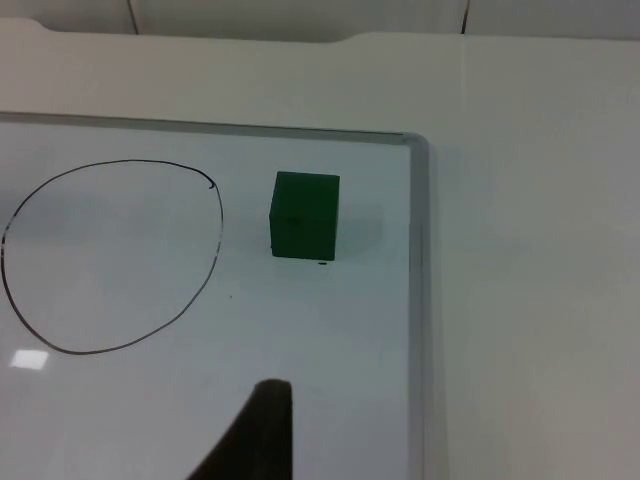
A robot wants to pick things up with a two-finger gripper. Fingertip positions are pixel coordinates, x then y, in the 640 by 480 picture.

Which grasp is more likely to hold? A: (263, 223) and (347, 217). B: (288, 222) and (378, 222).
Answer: A

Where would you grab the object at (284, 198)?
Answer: [[262, 218], [351, 223]]

